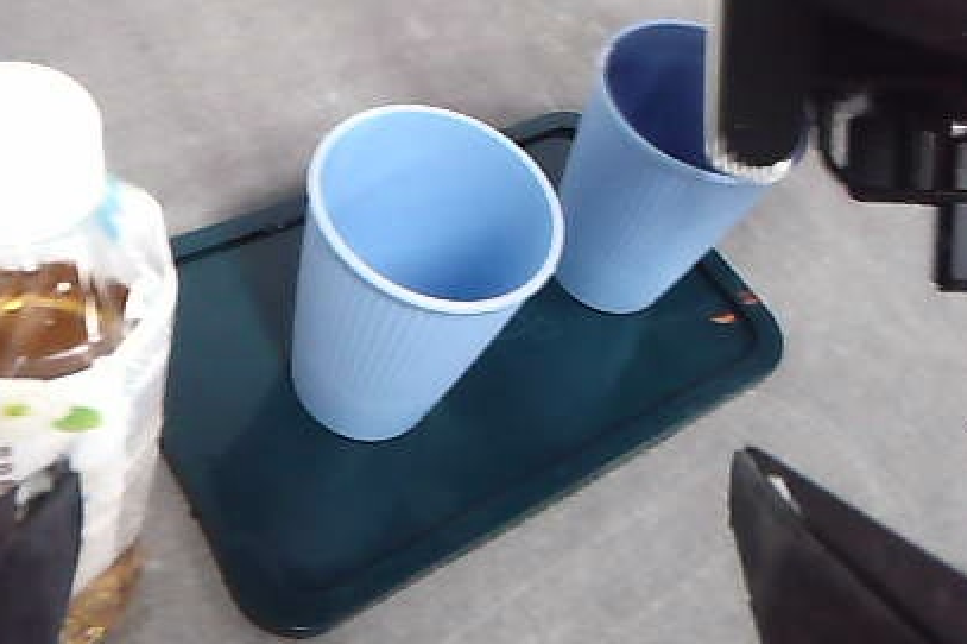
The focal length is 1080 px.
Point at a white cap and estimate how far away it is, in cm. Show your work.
Position in the image: (8, 131)
Opposite edges: (2, 63), (19, 243)
Apparent span = sqrt((19 - 2)^2 + (243 - 63)^2) = 181 px
True span ≈ 3.3 cm
Depth = focal length * true span / apparent span = 1080 * 3.3 / 181 = 19.7 cm
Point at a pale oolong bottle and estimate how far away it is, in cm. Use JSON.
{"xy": [15, 274], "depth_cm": 20.7}
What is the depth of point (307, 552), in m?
0.37
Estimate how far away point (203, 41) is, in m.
0.52
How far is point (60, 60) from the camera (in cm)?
48.7
